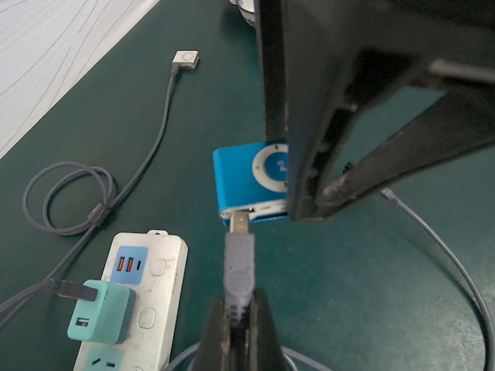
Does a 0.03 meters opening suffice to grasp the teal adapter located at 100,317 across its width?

no

